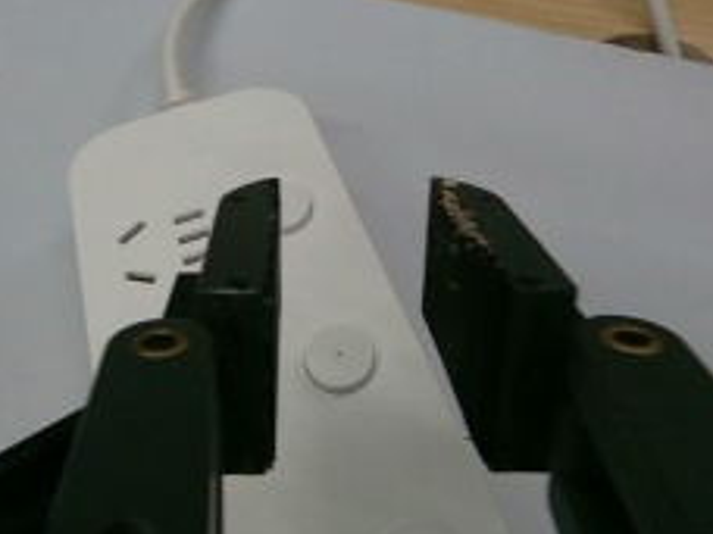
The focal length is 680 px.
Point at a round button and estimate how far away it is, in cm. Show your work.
Position in the image: (339, 354)
Opposite edges: (304, 359), (373, 359)
Size in pixels = 373 − 304 = 69 px
Real size ≈ 1.4 cm
Distance = focal length × real size / size in pixels = 680 × 1.4 / 69 = 13.8 cm
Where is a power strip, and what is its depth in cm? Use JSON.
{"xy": [367, 516], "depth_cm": 11.9}
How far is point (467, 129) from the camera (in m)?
0.22
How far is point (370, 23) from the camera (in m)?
0.26
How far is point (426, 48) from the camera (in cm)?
24.5
